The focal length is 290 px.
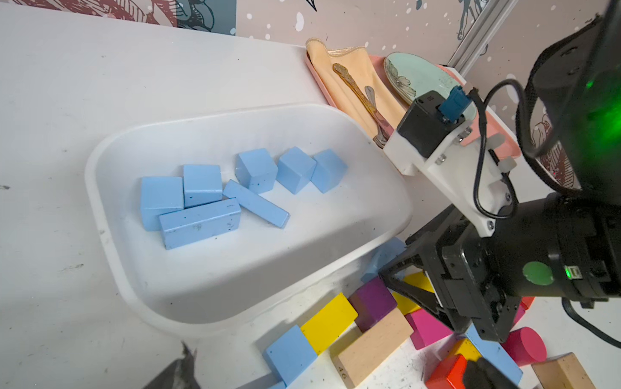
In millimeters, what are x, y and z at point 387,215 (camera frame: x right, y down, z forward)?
(83, 22, 303)

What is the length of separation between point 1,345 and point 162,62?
31.3cm

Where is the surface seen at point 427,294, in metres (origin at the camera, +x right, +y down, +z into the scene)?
(0.095, 0.075, 0.222)

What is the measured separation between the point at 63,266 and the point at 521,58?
0.839 meters

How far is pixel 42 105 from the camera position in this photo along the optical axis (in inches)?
11.53

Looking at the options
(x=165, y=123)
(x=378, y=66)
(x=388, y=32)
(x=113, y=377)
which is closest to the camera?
(x=113, y=377)

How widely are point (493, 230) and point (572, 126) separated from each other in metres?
0.078

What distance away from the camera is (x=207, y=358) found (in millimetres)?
206

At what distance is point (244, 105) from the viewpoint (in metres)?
0.386

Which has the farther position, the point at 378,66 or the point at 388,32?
the point at 388,32

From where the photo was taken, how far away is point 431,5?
61.1 cm

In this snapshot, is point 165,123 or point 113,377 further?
point 165,123

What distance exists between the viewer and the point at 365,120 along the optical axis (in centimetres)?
43.0

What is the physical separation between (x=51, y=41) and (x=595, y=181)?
19.54 inches

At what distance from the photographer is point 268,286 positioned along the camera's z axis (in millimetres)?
248

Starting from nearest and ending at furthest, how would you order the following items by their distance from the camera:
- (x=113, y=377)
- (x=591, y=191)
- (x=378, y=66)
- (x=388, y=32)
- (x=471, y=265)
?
(x=591, y=191), (x=471, y=265), (x=113, y=377), (x=378, y=66), (x=388, y=32)

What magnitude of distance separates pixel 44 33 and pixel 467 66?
81.5cm

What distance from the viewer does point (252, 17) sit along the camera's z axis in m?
0.497

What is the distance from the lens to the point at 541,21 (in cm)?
58.8

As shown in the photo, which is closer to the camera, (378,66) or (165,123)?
(165,123)

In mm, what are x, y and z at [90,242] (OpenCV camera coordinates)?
(-168, 35, 232)

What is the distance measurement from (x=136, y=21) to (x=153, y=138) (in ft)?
0.993

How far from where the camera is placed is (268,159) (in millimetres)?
296
